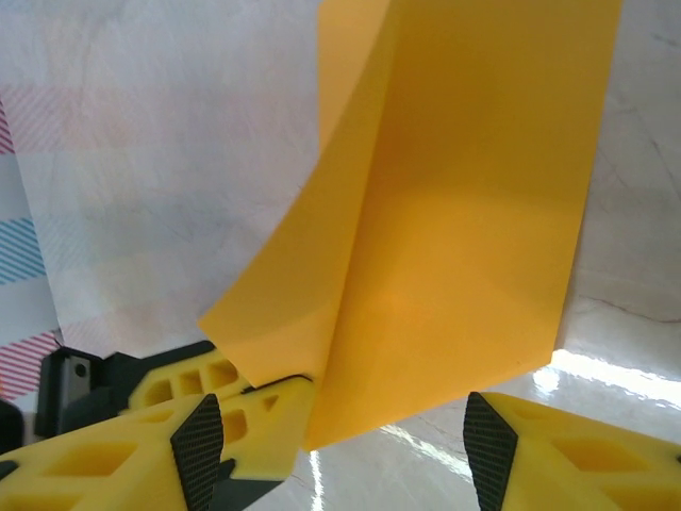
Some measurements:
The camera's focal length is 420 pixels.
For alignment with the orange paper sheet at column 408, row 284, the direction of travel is right.
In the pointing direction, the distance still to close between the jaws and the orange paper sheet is 5.8 centimetres.
